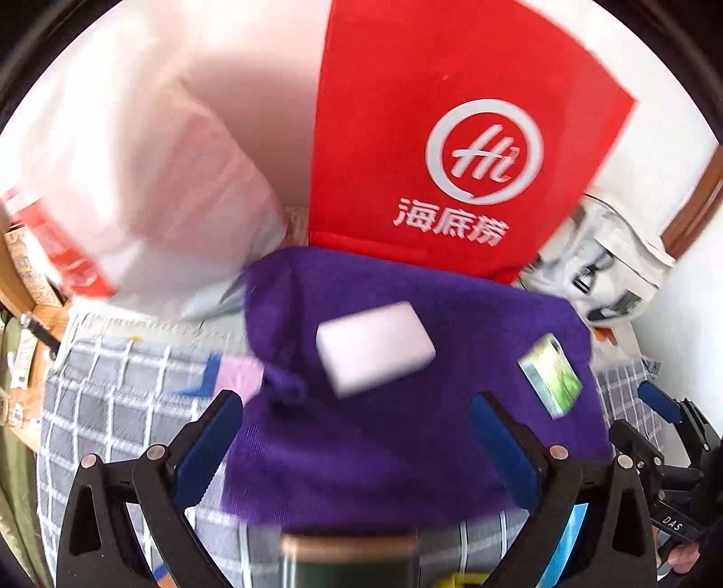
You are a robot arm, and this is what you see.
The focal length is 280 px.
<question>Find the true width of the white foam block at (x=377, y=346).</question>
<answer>2.2 in.</answer>
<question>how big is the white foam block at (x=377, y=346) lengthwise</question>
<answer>3.3 in.</answer>
